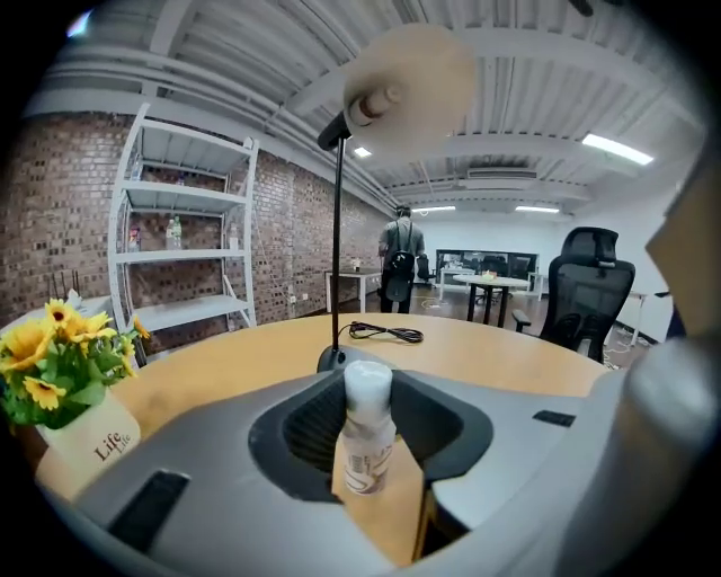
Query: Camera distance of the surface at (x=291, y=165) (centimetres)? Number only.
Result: 208.7
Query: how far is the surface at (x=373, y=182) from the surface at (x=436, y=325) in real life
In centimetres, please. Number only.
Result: 344.3
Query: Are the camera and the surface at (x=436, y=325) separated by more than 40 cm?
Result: yes
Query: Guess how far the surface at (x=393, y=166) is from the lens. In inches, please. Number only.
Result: 123.2
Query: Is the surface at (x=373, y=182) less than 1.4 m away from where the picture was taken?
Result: no
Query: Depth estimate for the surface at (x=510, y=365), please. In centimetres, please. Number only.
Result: 26.9
